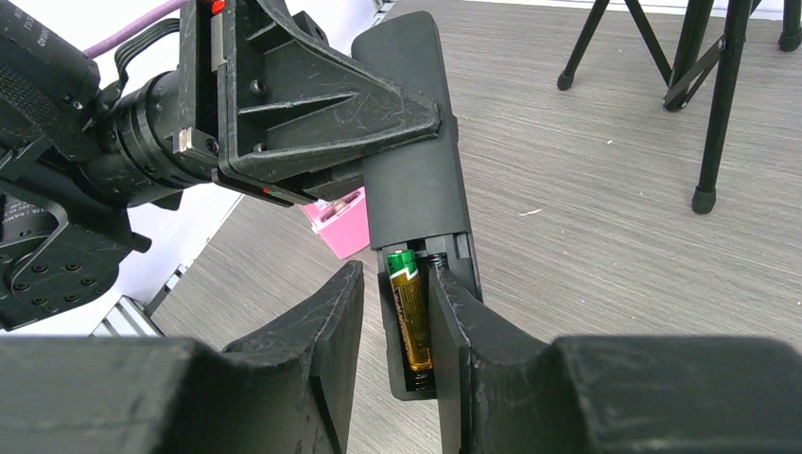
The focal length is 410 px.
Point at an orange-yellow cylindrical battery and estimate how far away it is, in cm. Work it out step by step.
Position in the image: (402, 269)
Edges: (399, 250), (424, 370)
Span in the image = √((424 − 399)² + (370 − 250)²) = 123 px
True span ≈ 4.3 cm
Distance = focal length × true span ÷ span in the image = 410 × 4.3 ÷ 123 = 14.3 cm
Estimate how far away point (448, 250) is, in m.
0.14
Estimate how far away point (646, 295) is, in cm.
37.8
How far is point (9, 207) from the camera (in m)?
0.21
